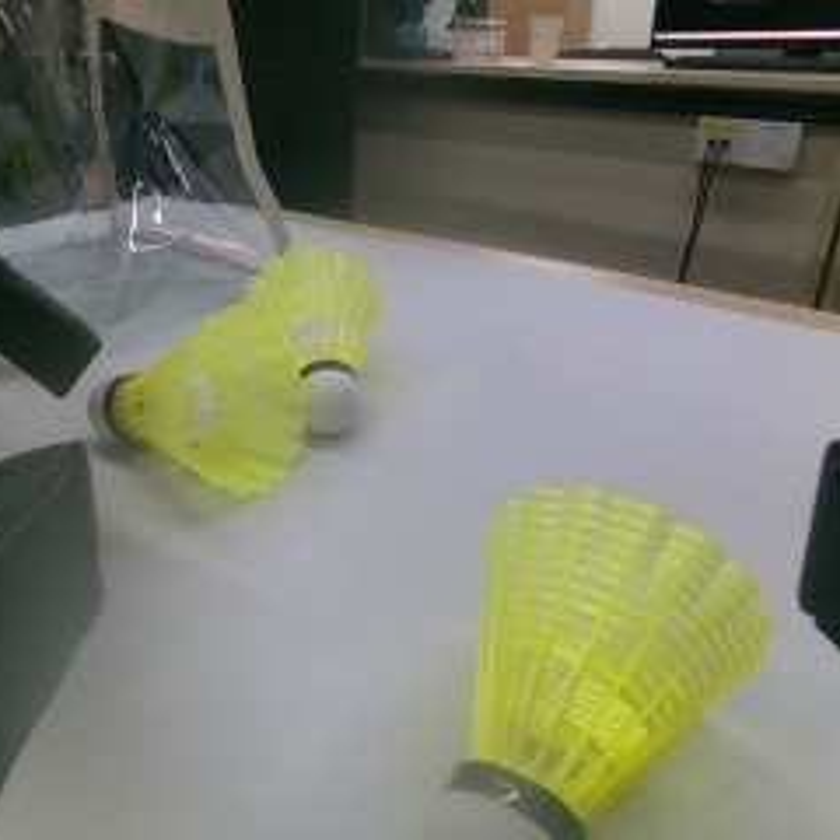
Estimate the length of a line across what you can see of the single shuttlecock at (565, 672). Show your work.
Real size ≈ 4.6 cm
Opposite edges: (479, 656), (712, 701)
Size in the image = √((712 − 479)² + (701 − 656)²) = 237 px
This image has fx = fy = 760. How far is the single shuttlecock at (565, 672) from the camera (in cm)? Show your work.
Depth = focal length × real size / size in the image = 760 × 4.6 / 237 = 14.8 cm
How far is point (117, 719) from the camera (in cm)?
18.1
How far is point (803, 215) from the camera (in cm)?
124.8
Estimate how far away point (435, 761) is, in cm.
17.1
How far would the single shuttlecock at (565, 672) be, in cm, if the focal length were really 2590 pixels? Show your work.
Depth = focal length × real size / size in the image = 2590 × 4.6 / 237 = 50.3 cm
